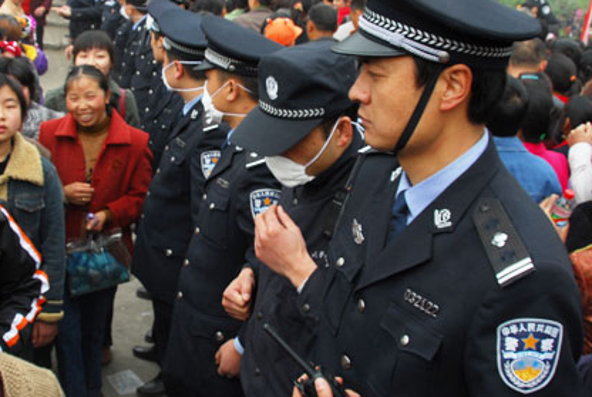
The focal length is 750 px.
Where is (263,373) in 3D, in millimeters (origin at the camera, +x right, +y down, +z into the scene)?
(-103, 543, 2364)

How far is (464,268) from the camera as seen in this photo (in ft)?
5.39

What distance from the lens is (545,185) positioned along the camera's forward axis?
3.52m

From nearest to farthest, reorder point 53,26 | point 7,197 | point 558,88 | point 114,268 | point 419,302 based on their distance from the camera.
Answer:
point 419,302 < point 7,197 < point 114,268 < point 558,88 < point 53,26

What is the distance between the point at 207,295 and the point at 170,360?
0.32 m

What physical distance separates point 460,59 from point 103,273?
8.23 ft

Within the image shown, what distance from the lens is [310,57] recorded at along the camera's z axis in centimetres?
233

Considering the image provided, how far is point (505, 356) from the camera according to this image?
5.12 ft

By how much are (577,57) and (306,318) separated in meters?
5.43

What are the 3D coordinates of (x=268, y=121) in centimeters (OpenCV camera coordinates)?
(-9, -24, 236)

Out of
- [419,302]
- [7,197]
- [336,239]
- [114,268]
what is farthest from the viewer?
[114,268]

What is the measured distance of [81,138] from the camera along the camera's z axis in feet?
12.5

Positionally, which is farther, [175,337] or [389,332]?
[175,337]

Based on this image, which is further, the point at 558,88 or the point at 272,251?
the point at 558,88

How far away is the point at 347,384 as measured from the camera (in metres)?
1.81

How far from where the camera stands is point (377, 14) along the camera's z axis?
1.71 m

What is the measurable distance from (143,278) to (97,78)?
3.36 feet

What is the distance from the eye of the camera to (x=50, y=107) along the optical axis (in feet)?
15.4

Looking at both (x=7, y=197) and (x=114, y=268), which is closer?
(x=7, y=197)

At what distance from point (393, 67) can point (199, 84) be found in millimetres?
2446

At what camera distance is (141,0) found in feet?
23.3

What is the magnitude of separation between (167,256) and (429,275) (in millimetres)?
2122

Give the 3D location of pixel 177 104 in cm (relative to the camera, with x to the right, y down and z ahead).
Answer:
(-79, -63, 492)
